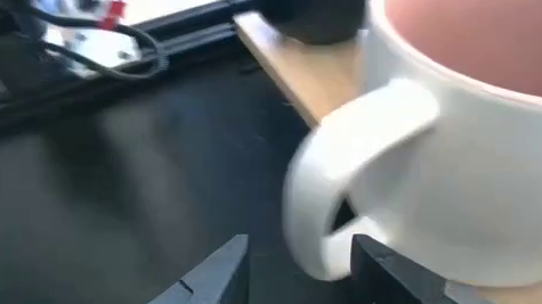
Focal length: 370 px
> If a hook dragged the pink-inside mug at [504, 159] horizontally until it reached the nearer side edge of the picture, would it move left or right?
right
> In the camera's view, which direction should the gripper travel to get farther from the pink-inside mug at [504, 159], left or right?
left
